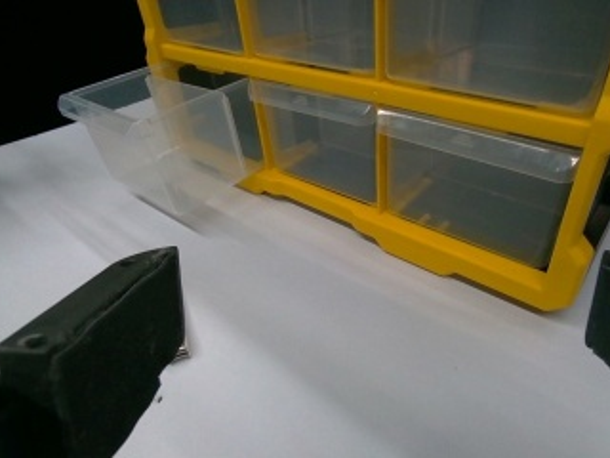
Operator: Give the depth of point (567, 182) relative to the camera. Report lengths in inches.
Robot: 7.4
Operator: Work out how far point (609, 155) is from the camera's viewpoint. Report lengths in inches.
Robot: 7.0
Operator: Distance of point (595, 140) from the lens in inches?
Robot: 6.8
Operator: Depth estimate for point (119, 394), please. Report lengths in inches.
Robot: 2.8
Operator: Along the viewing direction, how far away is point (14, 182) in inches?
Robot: 18.5
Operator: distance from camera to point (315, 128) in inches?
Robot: 12.3
